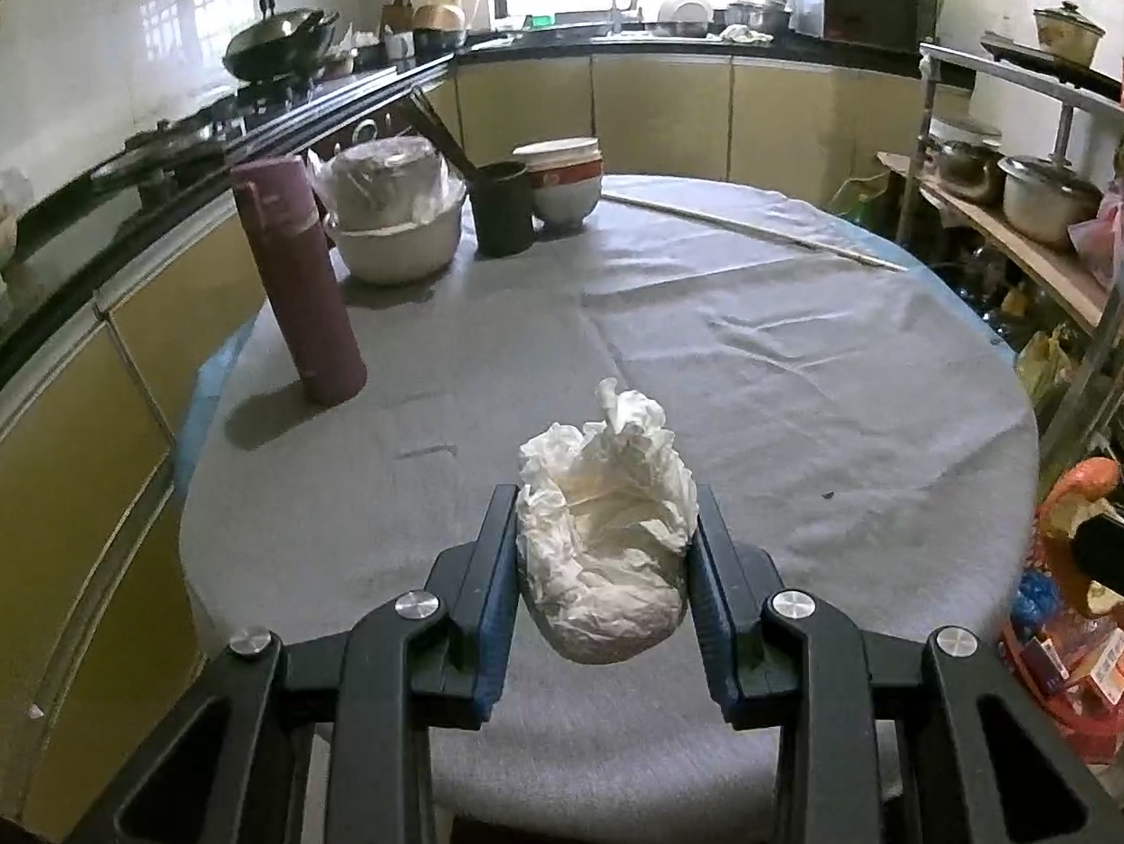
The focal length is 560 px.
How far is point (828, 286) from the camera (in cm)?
59.8
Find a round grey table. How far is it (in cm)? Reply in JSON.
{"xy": [780, 372], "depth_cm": 47.8}
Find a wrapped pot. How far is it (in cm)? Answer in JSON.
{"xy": [399, 218], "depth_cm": 57.9}
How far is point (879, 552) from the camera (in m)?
0.322
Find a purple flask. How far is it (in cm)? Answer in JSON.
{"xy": [300, 281], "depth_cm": 39.9}
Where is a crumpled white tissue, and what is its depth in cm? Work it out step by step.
Position in the image: (603, 535)
Edges: (522, 523), (696, 523)
Span in pixels = 696 - 522 = 174 px
Real span: about 3.3 cm
Depth = focal length * real span / span in pixels = 560 * 3.3 / 174 = 10.6 cm
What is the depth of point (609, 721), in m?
0.250
